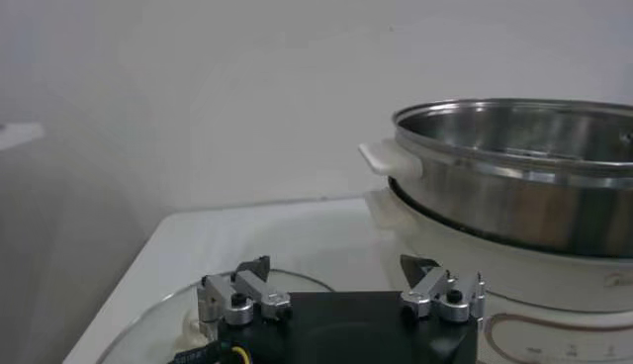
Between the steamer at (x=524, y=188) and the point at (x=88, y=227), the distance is 77cm.
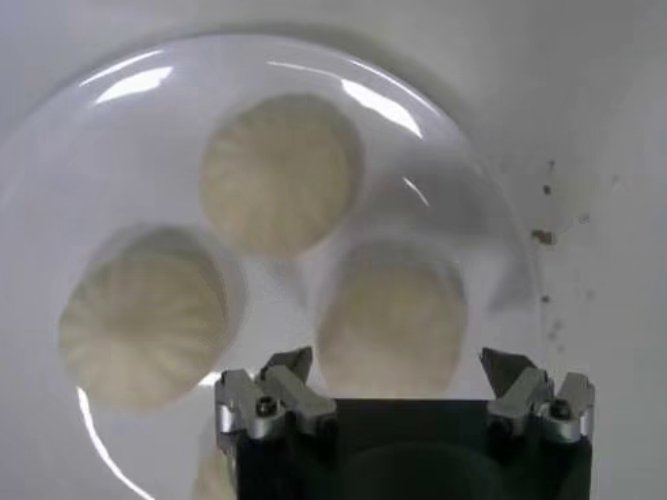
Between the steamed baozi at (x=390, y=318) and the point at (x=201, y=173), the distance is 13cm.
